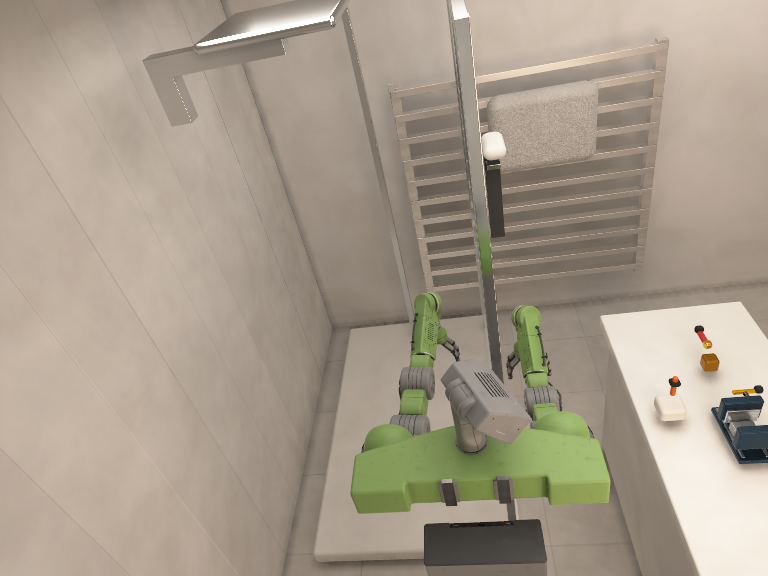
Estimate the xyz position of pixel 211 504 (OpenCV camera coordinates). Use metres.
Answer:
(-0.667, 0.837, 2.083)

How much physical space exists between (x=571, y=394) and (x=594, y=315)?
2.355ft

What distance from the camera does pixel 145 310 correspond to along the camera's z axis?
181.4 centimetres

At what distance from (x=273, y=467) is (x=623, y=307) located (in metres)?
2.482

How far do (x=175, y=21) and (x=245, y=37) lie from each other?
98.8 cm

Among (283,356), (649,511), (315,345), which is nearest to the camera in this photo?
(649,511)

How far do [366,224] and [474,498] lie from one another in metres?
2.521

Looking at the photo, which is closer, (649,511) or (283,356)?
(649,511)

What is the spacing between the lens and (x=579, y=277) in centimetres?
363.2

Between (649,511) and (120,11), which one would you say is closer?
(120,11)

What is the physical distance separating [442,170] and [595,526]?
205.0 cm

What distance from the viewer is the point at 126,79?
6.099ft

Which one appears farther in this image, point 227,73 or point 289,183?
point 289,183

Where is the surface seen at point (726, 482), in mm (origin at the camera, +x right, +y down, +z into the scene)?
(1073, 609, 1688)

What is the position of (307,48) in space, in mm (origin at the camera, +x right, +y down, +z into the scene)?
(-403, -1261, 2838)

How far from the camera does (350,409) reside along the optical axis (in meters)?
3.279

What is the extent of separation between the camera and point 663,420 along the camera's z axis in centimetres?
185.8

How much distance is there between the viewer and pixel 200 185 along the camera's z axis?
2.292 meters

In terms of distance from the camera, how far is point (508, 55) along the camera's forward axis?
2.797 m

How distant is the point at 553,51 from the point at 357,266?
5.775 ft

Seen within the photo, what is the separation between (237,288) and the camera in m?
2.530

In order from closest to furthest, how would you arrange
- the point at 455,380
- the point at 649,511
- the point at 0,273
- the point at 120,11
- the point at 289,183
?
the point at 455,380, the point at 0,273, the point at 120,11, the point at 649,511, the point at 289,183

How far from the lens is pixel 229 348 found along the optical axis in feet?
7.810
